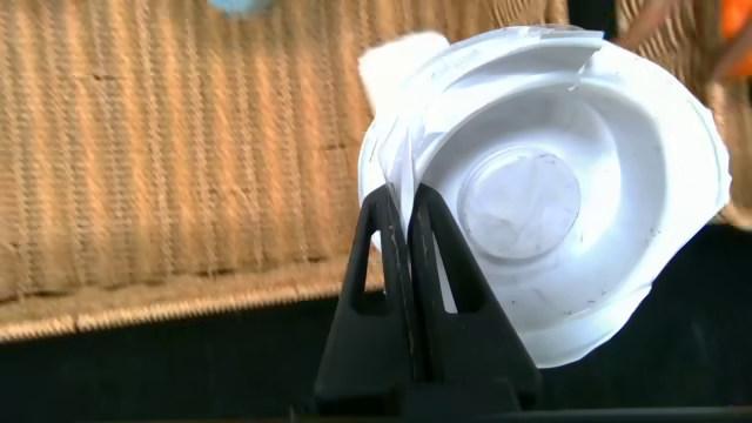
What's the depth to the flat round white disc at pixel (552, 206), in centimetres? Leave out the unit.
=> 13.6
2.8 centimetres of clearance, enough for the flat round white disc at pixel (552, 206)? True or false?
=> False.
